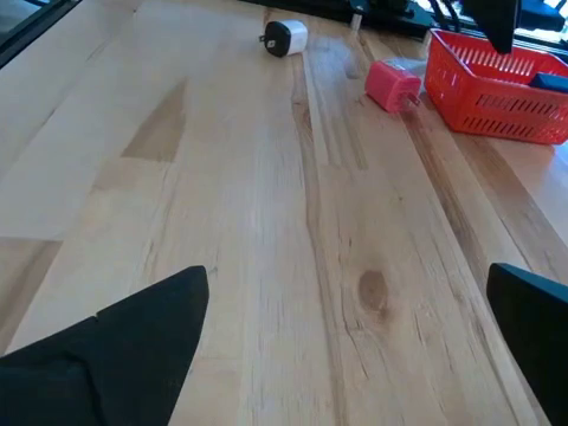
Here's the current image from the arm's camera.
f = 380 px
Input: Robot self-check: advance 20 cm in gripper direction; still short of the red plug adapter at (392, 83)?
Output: Yes.
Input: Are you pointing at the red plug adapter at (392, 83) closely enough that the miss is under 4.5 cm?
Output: No.
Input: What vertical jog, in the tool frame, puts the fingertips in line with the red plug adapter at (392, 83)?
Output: Up 4.4 cm.
